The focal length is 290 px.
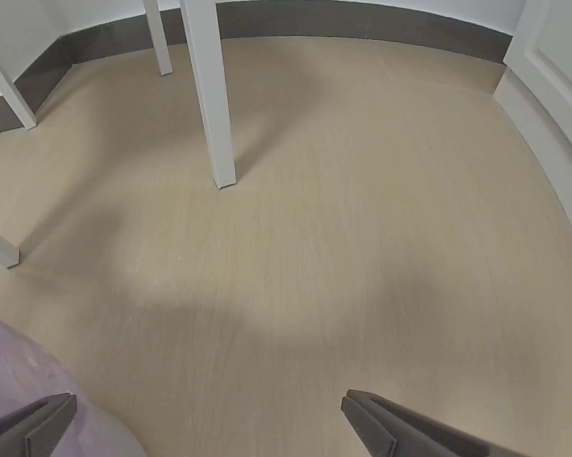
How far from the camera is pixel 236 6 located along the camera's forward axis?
592 millimetres

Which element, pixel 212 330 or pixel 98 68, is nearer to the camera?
pixel 212 330

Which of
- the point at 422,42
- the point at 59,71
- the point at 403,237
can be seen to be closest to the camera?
the point at 403,237

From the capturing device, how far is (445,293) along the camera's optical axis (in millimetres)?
329

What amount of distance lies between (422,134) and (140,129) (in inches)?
18.98

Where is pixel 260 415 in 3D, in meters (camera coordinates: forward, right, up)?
(0.241, -0.016, -0.175)

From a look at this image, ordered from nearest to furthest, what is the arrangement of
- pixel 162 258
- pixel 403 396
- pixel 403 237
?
1. pixel 403 396
2. pixel 162 258
3. pixel 403 237

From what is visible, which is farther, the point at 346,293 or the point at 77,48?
the point at 77,48

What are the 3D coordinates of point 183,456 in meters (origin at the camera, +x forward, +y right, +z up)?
(0.210, -0.084, -0.213)

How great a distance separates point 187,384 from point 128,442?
0.084m

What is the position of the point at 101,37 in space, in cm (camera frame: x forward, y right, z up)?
(57.4, -43.8, 51.6)

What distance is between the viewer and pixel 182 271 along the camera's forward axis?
0.313m

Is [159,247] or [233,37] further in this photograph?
[233,37]

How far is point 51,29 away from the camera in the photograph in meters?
0.501

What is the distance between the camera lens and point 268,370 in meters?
0.265

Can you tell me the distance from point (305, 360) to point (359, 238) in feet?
0.519

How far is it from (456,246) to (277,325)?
0.256 meters

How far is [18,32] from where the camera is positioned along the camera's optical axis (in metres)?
0.395

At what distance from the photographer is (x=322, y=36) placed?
678 millimetres

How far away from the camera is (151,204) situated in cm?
36.3

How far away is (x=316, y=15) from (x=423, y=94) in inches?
12.35

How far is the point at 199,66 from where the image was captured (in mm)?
245

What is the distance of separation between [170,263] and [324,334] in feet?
0.623
